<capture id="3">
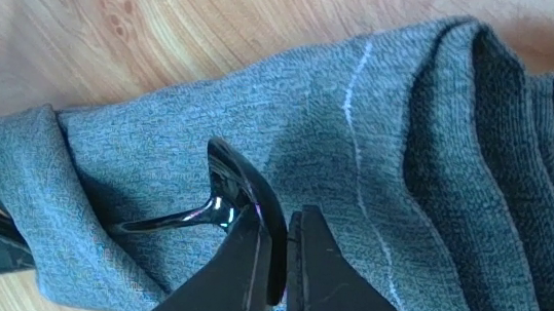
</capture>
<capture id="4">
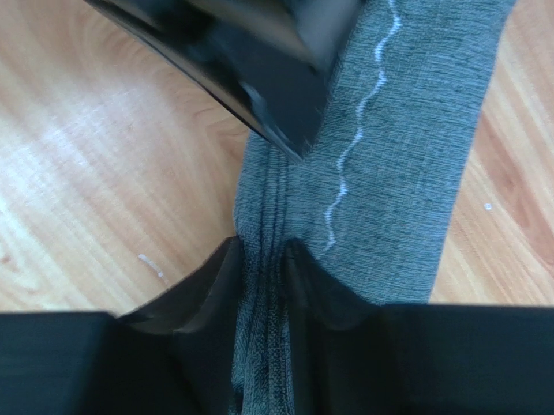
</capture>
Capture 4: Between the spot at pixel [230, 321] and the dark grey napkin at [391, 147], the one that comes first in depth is the spot at pixel [230, 321].
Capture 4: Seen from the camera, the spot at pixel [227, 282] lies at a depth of 0.12 meters.
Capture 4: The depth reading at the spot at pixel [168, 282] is 0.15 meters.
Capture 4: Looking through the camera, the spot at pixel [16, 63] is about 0.12 meters away.
